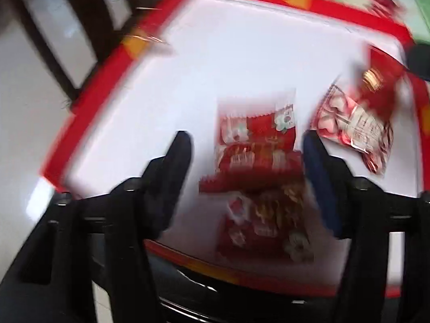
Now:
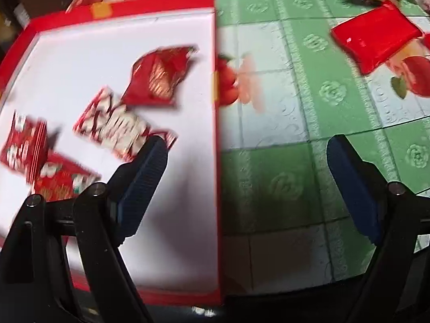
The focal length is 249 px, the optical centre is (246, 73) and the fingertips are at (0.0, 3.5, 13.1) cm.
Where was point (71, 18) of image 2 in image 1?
out of view
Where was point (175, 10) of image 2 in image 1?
[373, 30]
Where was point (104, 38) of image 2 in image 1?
[288, 25]
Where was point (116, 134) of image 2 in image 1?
[364, 133]
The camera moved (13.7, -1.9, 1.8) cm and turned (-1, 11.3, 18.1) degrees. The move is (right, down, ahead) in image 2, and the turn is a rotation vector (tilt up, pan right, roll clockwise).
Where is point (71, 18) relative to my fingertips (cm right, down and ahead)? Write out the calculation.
Match in image 1: out of view, so can't triangulate
Depth ≈ 24.2 cm
Right of the camera ≈ -21.2 cm
Down from the camera ≈ -6.7 cm
Offset = (right, down, depth) - fingertips = (-21.2, -6.7, 24.2) - (0.0, 3.5, 13.1) = (-21.2, -10.2, 11.1) cm
Would the fingertips close on that exact spot? no
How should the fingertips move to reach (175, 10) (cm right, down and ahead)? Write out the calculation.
Match in image 1: (373, 30)
Lens distortion: too large to triangulate
Depth ≈ 25.2 cm
Right of the camera ≈ -7.6 cm
Down from the camera ≈ -6.7 cm
Offset = (right, down, depth) - fingertips = (-7.6, -6.7, 25.2) - (0.0, 3.5, 13.1) = (-7.6, -10.2, 12.1) cm
Would the fingertips close on that exact spot? no
